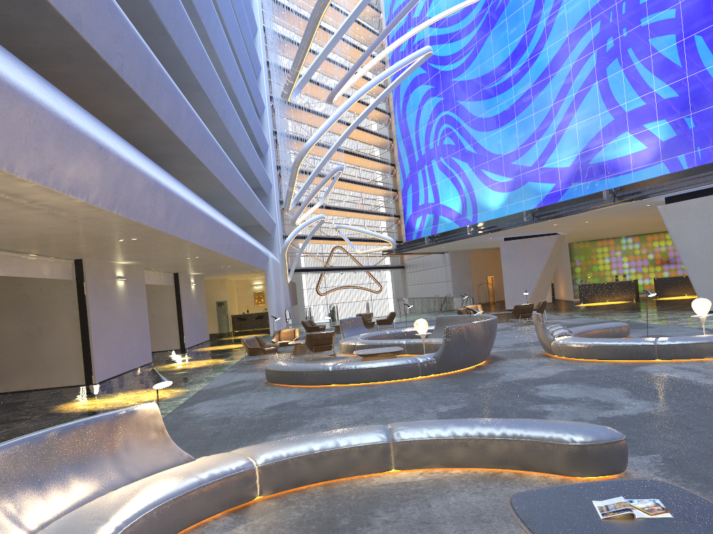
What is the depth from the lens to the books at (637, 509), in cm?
371.0
